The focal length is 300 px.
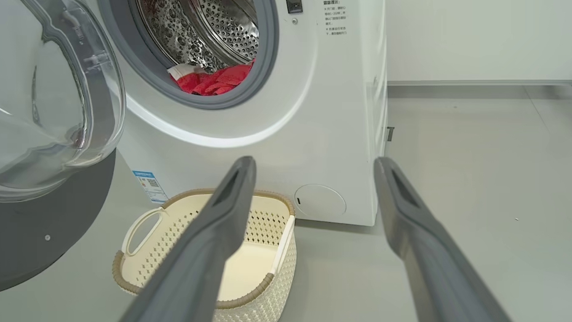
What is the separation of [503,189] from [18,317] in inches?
42.11

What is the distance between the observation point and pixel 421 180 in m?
0.734

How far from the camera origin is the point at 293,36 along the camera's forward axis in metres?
0.440

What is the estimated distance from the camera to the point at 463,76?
0.921 m

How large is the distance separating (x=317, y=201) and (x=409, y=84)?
24.43 inches

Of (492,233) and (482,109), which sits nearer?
(492,233)

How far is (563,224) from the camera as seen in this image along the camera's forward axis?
558 mm

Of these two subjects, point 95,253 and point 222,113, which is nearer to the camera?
point 222,113

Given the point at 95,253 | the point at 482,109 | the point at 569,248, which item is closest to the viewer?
the point at 569,248

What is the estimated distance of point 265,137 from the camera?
549mm

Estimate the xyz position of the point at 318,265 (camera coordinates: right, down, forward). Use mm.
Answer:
(65, 206, 599)

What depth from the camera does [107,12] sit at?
20.30 inches

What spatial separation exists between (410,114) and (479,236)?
52.5cm

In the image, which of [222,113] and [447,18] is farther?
[447,18]

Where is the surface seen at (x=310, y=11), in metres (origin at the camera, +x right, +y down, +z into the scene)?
(0.032, -0.202, 0.407)

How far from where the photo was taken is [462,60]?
2.934 feet

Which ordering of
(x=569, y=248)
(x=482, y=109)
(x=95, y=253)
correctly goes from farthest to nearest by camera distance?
1. (x=482, y=109)
2. (x=95, y=253)
3. (x=569, y=248)

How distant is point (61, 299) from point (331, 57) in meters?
0.721

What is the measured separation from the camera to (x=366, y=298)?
52.6 centimetres

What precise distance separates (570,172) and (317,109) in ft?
2.119

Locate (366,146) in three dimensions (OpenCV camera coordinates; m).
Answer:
(0.133, -0.025, 0.497)

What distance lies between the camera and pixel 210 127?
597mm

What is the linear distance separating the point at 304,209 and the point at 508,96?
848mm
